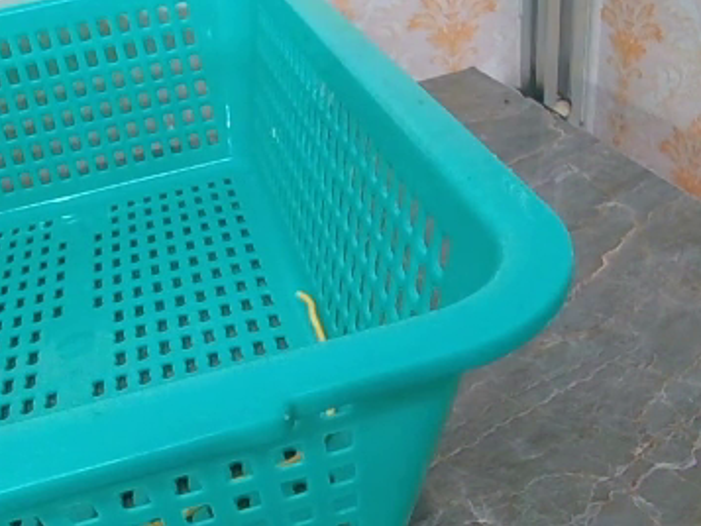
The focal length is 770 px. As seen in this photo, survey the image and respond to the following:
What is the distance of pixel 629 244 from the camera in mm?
333

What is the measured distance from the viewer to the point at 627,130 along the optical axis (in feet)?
1.652

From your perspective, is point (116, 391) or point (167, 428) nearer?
point (167, 428)

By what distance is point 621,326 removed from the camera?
0.287 metres

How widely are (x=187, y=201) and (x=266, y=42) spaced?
9.2 cm

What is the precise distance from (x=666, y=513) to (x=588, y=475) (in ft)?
0.076

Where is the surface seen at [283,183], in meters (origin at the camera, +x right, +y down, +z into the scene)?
(-0.031, -0.036, 0.349)

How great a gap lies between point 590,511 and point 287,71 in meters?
0.212

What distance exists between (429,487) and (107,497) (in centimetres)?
12.0

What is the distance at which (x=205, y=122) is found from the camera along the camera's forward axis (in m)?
0.427

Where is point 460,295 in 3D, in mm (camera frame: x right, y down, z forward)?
(24, 7, 169)

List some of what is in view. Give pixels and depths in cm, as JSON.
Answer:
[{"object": "teal basket", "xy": [442, 212], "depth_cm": 17.8}]

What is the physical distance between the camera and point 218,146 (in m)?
0.432

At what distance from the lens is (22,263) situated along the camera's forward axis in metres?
0.368

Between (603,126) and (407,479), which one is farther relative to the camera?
(603,126)

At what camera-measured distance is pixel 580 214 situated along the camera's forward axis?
355 mm

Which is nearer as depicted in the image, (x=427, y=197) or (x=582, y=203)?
(x=427, y=197)

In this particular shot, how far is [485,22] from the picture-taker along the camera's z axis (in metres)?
0.526
